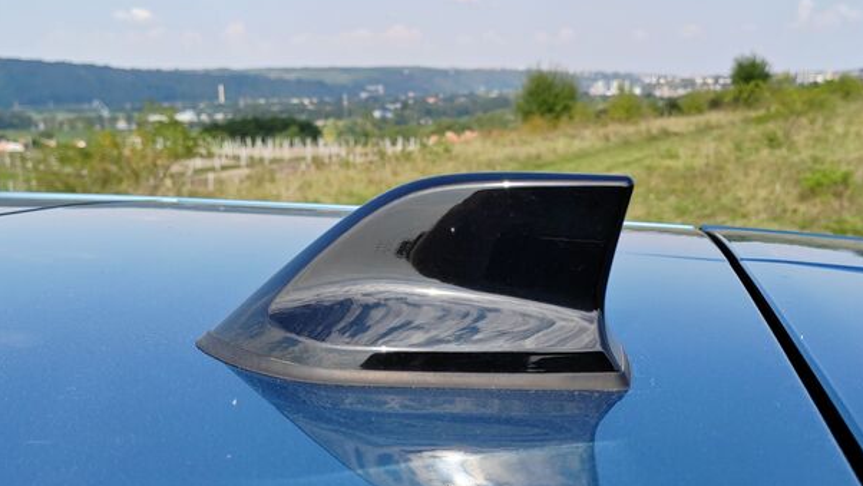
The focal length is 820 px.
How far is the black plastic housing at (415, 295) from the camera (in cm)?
30.7
